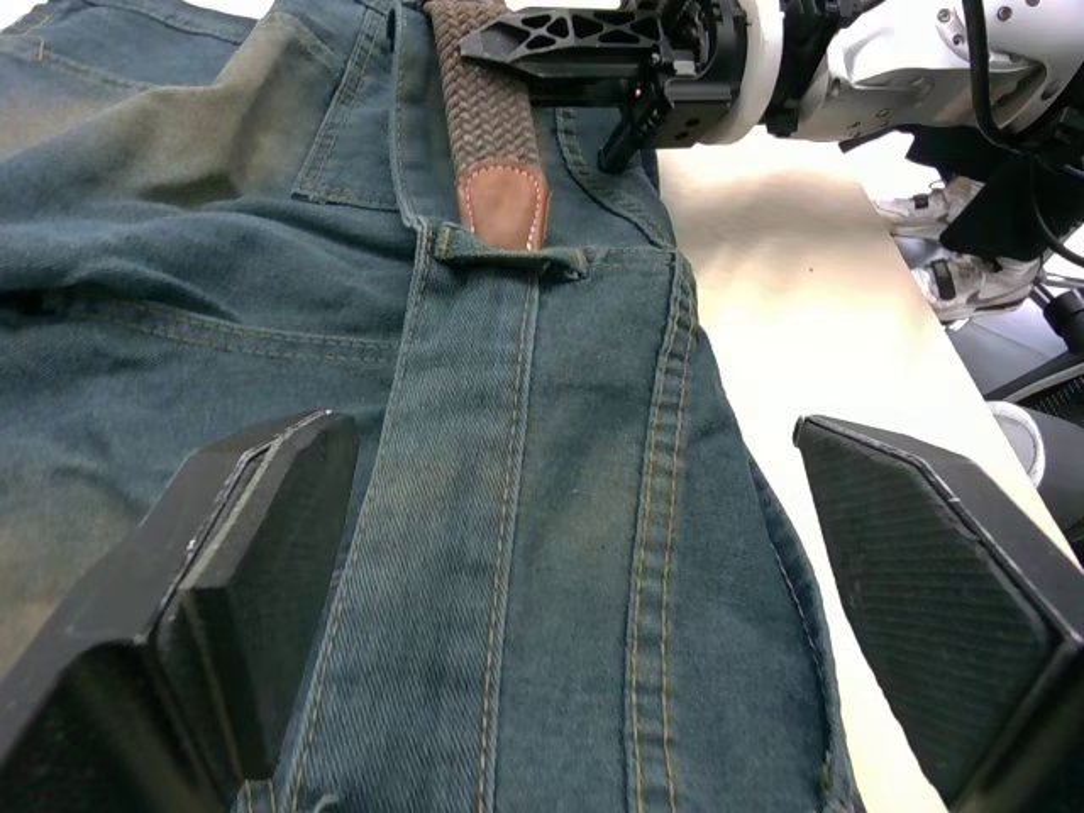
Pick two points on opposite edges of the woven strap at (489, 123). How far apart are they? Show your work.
Actual size: about 3.0 cm
Edges: (449, 130), (531, 116)
Size in the image = sqrt((531 - 449)^2 + (130 - 116)^2) = 83 px
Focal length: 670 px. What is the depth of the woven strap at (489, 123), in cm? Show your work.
Distance = focal length * actual size / size in the image = 670 * 3.0 / 83 = 24.2 cm
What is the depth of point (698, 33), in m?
0.23
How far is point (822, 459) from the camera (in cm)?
9.5
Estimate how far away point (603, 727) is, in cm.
15.4
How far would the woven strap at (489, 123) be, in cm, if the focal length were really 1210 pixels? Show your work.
Distance = focal length * actual size / size in the image = 1210 * 3.0 / 83 = 43.7 cm
